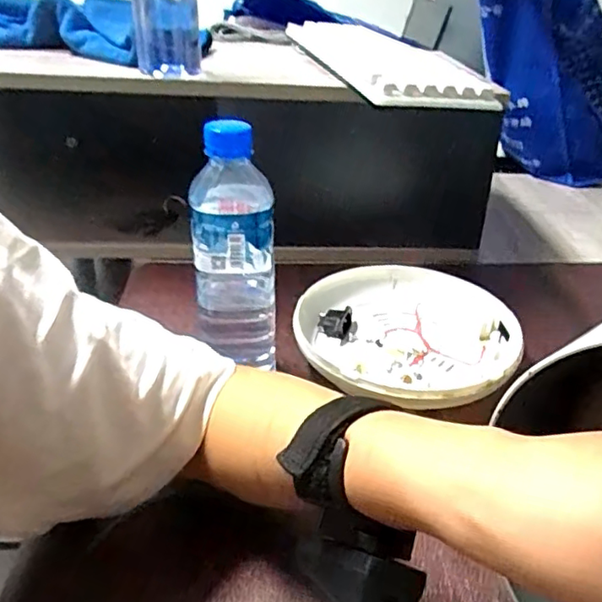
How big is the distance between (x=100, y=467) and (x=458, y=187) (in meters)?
0.489

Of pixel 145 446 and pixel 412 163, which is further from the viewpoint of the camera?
pixel 412 163

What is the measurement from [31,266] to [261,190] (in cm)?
20.4

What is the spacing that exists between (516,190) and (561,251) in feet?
0.822

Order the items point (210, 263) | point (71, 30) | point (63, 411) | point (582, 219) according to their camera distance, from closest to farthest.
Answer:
1. point (63, 411)
2. point (210, 263)
3. point (71, 30)
4. point (582, 219)

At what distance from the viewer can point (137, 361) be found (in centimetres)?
33.2

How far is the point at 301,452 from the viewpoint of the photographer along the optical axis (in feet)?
0.892

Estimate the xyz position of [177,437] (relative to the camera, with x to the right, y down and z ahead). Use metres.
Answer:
(-0.068, 0.077, 0.339)

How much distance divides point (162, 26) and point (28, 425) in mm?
476

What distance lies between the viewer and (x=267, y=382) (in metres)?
0.353

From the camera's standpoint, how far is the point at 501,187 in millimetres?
992

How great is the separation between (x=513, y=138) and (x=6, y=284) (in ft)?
3.066

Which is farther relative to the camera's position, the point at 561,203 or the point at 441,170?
the point at 561,203

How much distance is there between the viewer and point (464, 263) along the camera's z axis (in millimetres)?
740

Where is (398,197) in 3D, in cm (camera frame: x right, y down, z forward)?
(11.7, -12.4, 70.1)

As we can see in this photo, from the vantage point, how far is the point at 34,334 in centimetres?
28.9

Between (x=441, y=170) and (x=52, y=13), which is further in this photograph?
(x=52, y=13)

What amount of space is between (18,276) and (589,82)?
104.9 centimetres

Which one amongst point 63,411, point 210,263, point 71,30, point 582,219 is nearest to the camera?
point 63,411

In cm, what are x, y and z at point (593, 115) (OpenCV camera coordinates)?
(54.1, -34.2, 106.0)

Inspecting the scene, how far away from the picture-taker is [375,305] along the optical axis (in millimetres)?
616

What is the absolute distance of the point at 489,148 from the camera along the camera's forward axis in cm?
59.1

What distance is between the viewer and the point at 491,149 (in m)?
0.592
